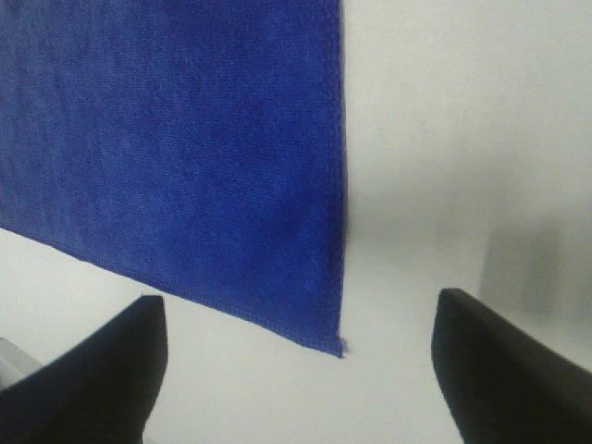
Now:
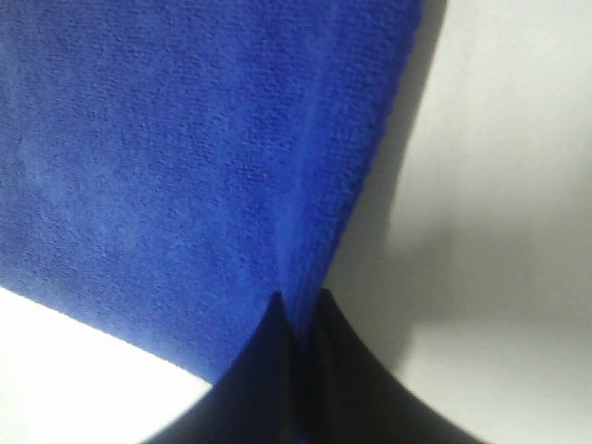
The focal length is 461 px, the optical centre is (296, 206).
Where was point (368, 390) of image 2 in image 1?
on the gripper
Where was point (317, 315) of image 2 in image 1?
on the gripper
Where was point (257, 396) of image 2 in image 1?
on the gripper
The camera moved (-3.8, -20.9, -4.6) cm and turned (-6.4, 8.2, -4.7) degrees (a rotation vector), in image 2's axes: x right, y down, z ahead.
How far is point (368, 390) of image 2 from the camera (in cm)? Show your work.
In image 1: it moves with the camera, so can't triangulate
Depth by eye ~ 7.4 cm
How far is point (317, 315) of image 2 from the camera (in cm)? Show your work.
In image 1: it moves with the camera, so can't triangulate
Depth by eye ~ 10.1 cm
